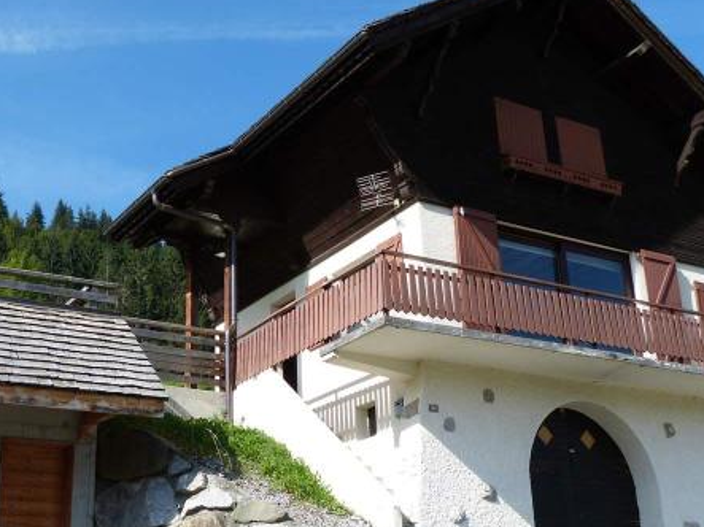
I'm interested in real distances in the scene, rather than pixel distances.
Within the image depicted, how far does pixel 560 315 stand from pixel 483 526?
330cm

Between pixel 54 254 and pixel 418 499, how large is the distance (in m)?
33.2

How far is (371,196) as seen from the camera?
16988mm

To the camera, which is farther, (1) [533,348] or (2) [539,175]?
(2) [539,175]

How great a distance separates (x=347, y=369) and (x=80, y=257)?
30606 millimetres

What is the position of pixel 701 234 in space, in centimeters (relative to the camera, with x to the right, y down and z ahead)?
(655, -55, 2050)

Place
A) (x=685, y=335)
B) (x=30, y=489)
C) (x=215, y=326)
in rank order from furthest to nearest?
(x=215, y=326) > (x=685, y=335) > (x=30, y=489)

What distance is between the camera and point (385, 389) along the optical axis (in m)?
15.5

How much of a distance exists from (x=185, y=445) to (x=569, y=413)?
6.43 metres

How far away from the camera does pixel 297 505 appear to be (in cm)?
1309

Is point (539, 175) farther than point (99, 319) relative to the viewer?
Yes

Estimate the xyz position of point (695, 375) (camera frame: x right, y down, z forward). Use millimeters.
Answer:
(5397, 1762, 17230)

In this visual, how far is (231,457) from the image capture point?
45.8ft

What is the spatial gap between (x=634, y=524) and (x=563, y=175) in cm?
573

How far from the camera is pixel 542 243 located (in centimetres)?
1797

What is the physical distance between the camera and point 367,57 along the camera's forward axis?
15.8 m

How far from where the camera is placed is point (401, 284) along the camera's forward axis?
14351mm

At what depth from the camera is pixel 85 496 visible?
1254cm

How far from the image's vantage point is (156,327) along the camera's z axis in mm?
17828

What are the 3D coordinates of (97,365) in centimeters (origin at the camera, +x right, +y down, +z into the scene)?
(-287, 116, 1219)

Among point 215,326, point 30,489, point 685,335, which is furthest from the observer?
point 215,326

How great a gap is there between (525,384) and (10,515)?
7554 millimetres

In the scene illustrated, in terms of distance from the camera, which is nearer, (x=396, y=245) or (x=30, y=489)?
(x=30, y=489)
